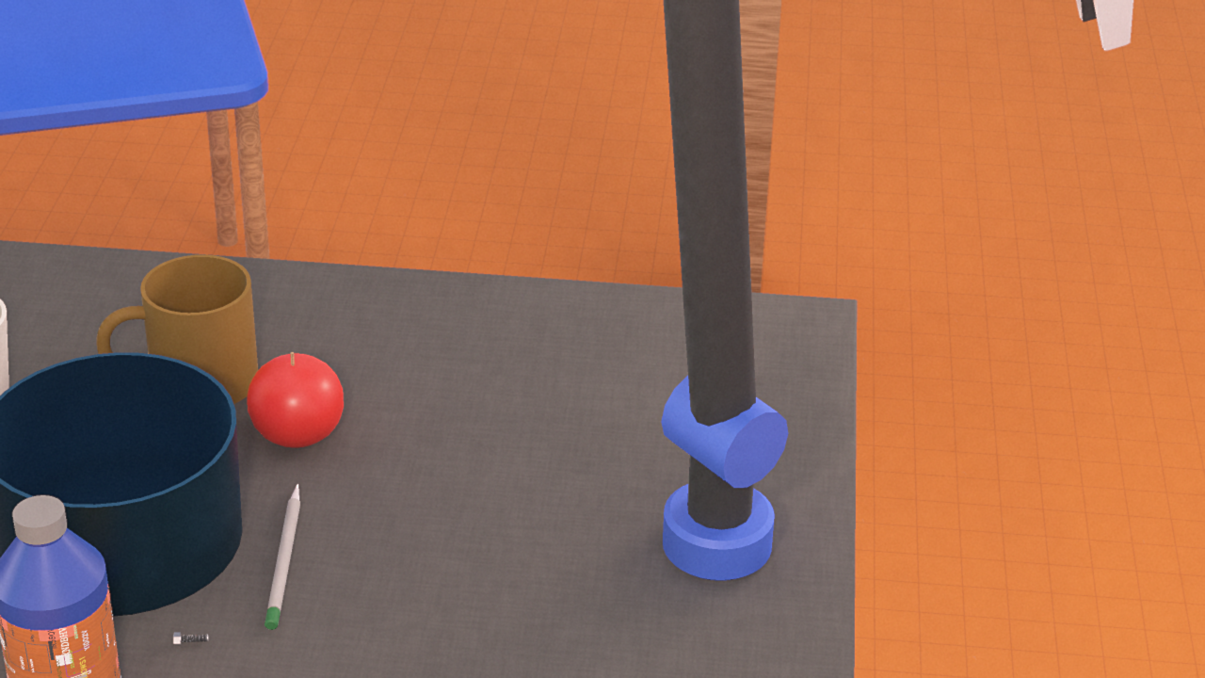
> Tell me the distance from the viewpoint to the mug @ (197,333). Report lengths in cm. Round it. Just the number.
166
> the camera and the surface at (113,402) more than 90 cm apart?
Yep.
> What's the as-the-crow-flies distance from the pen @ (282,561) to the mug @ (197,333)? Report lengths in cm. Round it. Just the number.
20
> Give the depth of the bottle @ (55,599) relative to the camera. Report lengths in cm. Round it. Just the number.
136
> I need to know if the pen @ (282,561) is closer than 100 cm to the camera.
Nope.
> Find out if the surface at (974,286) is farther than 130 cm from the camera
Yep.
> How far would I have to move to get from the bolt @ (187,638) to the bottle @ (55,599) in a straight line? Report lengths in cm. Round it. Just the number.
15
